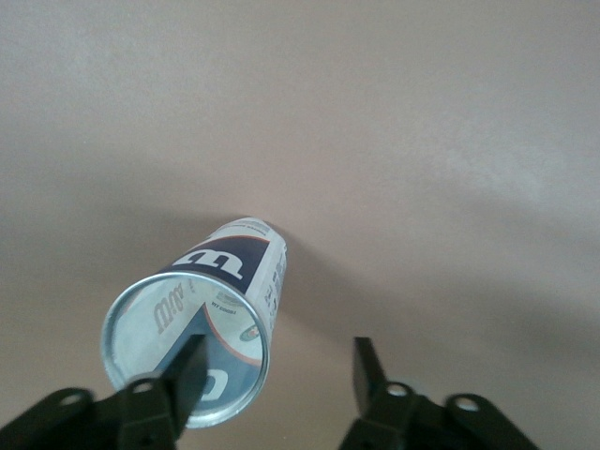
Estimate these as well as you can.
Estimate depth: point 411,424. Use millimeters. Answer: About 102 mm
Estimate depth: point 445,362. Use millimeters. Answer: About 380 mm
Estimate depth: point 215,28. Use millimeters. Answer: About 332 mm
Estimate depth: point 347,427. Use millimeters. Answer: About 394 mm
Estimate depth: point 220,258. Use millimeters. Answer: About 204 mm
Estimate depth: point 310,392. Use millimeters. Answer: About 387 mm
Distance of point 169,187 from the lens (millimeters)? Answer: About 355 mm
